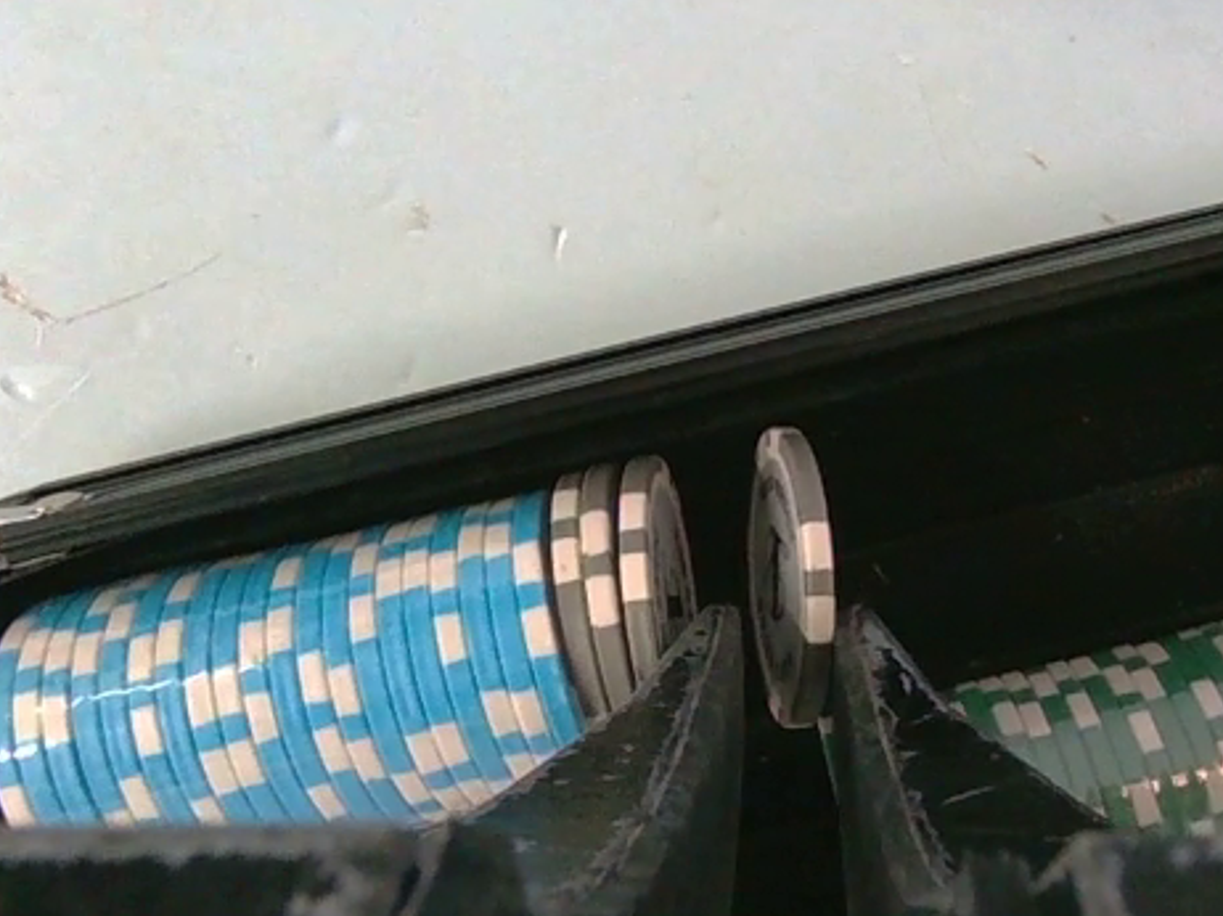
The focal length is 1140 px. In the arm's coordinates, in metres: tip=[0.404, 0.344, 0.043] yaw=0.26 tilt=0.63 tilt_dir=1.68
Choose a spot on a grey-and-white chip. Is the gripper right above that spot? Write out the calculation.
Grey-and-white chip: pixel (795, 557)
Where the gripper would land: (779, 628)
Gap right in the image ~ 0.000 m
Gap up in the image ~ 0.015 m
Image right, in the arm's axes = (cos(yaw), sin(yaw)) = (cos(0.26), sin(0.26)) = (0.966, 0.257)
Image up, in the arm's axes = (-sin(yaw), cos(yaw)) = (-0.257, 0.966)
Move = gap right * image right + gap up * image up = 0.000 * (0.966, 0.257) + 0.015 * (-0.257, 0.966) = (-0.004, 0.014) m
New position = tip + move = (0.404, 0.344) + (-0.004, 0.014) = (0.400, 0.358) m
Length of the move = sqrt((-0.004)**2 + 0.014**2) = 0.015 m
Lined up (within 0.02 m)? 0.015 < 0.02, so yes
